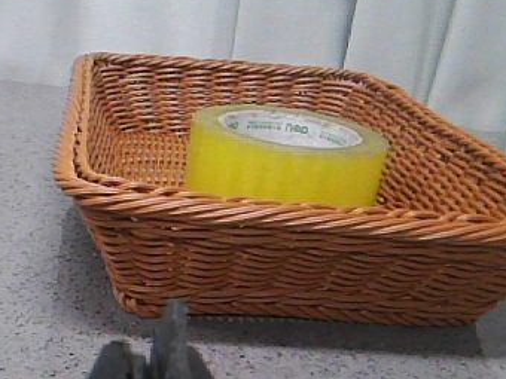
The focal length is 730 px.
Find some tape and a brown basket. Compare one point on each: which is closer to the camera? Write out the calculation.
Tape: at (252, 152), depth ≈ 37.7 cm
Brown basket: at (468, 223), depth ≈ 29.1 cm
Comparison: 29.1 < 37.7
Answer: brown basket
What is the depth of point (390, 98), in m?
0.54
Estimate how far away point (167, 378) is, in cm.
10.6
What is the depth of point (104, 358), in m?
0.12
